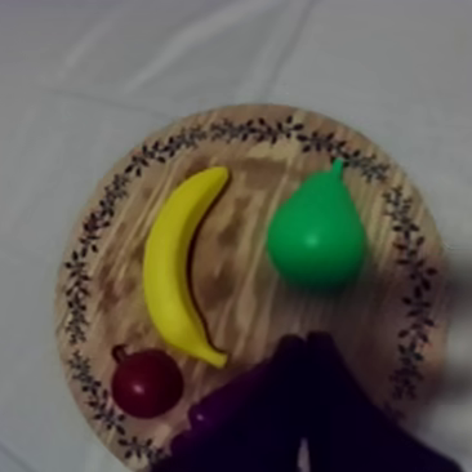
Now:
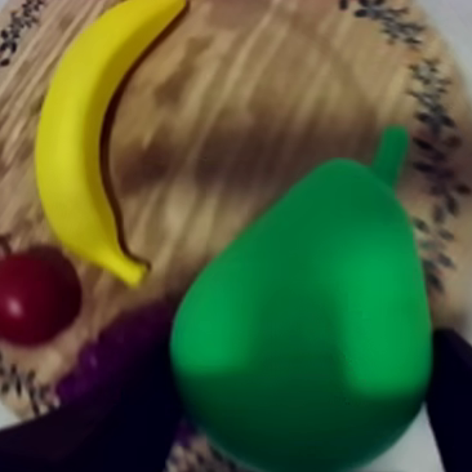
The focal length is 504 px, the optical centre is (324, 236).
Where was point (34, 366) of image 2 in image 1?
[151, 436]
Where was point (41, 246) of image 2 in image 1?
[150, 350]
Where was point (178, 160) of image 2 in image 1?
[240, 283]
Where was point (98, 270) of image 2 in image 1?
[194, 361]
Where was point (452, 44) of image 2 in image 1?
[408, 172]
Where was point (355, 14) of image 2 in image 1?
[342, 166]
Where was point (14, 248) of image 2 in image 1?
[129, 353]
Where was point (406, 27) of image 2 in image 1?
[377, 168]
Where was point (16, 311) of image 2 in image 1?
[139, 391]
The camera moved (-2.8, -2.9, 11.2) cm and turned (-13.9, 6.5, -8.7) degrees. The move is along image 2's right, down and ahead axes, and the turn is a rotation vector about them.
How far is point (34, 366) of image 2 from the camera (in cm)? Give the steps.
Same point in image 1: (151, 436)
Lens distortion: too large to triangulate
Depth by eye: about 22.6 cm
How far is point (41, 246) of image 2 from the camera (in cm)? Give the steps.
Same point in image 1: (150, 350)
Lens distortion: too large to triangulate
Depth by eye: about 22.7 cm
